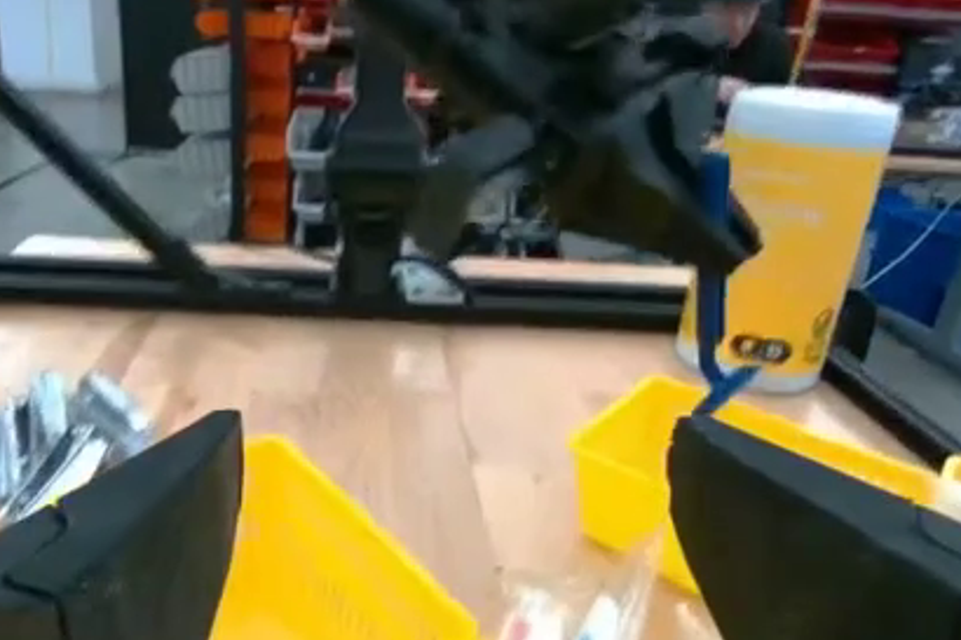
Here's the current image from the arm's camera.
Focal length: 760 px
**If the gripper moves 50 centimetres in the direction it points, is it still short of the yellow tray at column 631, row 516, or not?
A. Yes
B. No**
B

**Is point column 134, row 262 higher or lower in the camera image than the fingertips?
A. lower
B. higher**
B

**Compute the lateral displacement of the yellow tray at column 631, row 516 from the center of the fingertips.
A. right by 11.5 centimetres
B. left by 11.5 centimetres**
A

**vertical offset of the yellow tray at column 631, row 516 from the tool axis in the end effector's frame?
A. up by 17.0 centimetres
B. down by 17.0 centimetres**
B

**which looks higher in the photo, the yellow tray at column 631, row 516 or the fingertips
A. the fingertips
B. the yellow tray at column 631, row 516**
A

